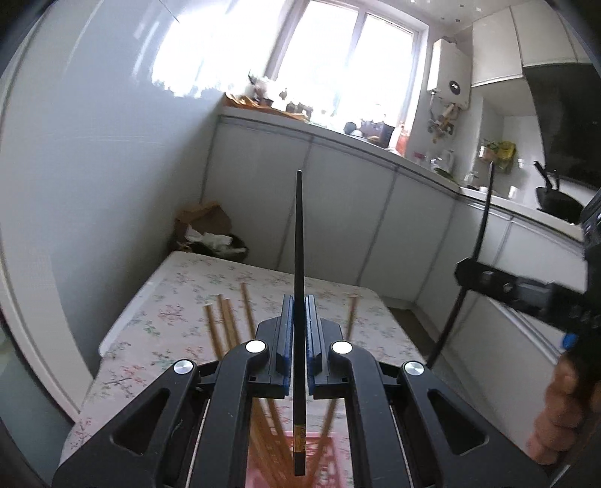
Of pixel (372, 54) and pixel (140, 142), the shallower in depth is pixel (140, 142).
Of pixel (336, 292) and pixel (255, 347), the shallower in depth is pixel (255, 347).
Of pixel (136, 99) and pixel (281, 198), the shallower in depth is pixel (136, 99).
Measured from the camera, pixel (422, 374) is 0.060 meters away.
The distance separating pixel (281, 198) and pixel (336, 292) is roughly 0.512 meters.
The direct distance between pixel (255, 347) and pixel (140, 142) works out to 0.526 meters.
